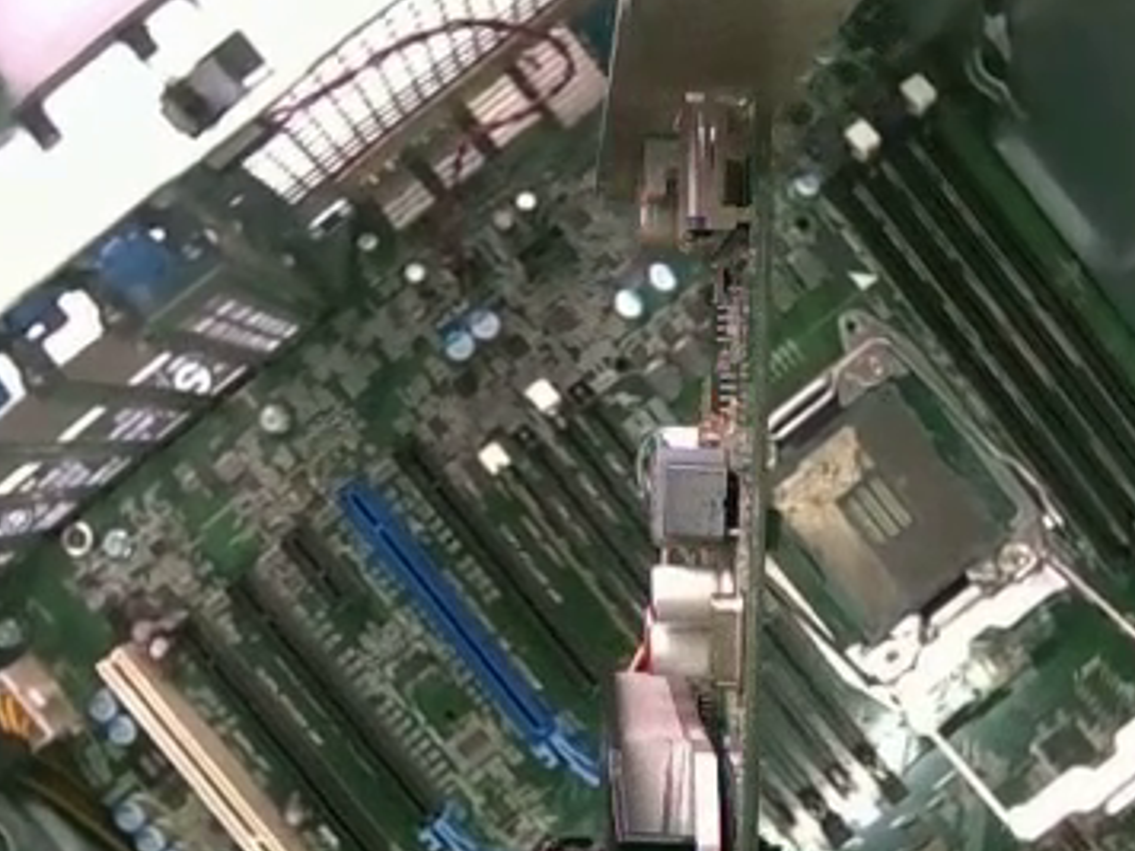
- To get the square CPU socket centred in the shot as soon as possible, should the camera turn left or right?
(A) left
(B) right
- (B) right
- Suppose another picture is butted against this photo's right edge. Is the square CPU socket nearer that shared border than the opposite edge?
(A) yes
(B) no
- (A) yes
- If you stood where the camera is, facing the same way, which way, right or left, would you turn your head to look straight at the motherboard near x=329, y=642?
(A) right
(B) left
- (B) left
